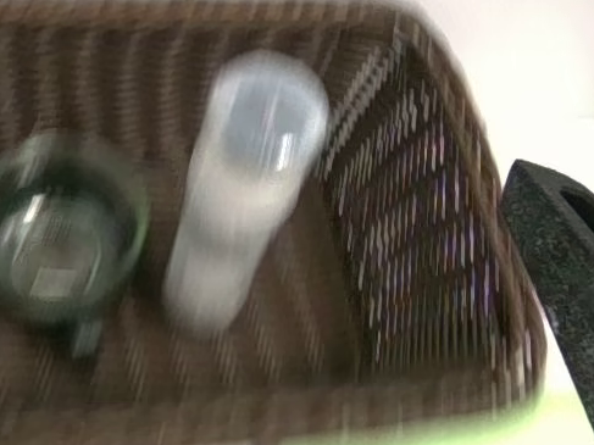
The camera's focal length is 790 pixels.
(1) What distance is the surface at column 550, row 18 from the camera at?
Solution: 43.2 centimetres
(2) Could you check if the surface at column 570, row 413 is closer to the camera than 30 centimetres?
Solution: No
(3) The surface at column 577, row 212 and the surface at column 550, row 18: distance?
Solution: 34.4 centimetres
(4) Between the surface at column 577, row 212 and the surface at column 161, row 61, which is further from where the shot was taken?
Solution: The surface at column 161, row 61
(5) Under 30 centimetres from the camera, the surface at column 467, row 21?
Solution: No
